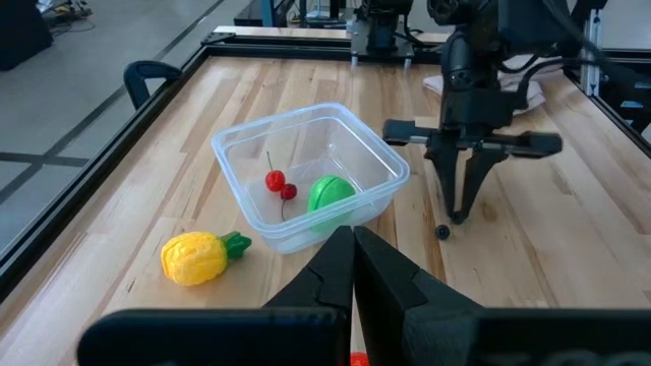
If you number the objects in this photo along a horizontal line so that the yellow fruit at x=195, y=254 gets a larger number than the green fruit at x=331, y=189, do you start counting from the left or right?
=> right
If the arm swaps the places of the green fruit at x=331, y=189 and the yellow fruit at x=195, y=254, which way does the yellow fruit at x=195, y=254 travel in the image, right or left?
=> right
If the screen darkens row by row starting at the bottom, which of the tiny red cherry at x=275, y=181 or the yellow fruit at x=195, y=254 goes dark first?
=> the yellow fruit
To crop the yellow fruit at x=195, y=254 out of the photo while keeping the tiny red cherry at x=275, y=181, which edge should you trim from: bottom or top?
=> bottom
